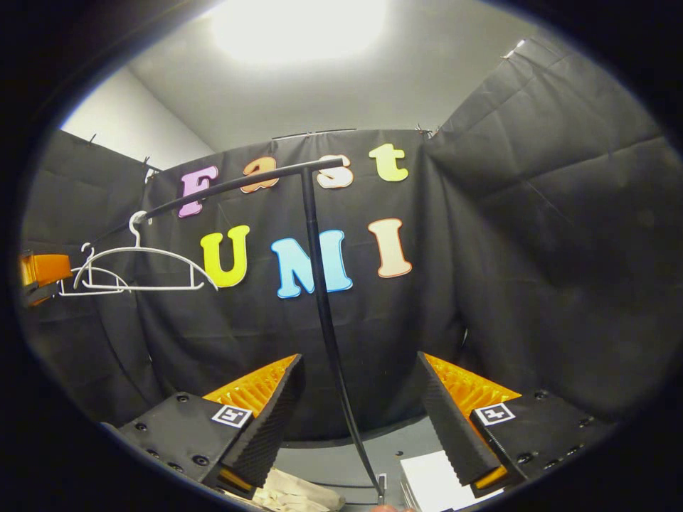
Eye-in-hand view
Q: Give an estimate of the distance between point (166,285) and point (229,158). I need it in inches. Tell me briefly.
A: My estimate is 32.7 in.
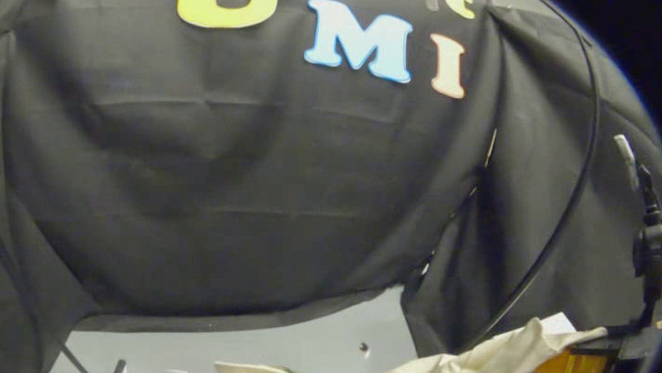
Q: Give an estimate of the distance between point (464,218) and point (102,292). I need it in inches. Tell me briefly.
A: My estimate is 65.8 in.
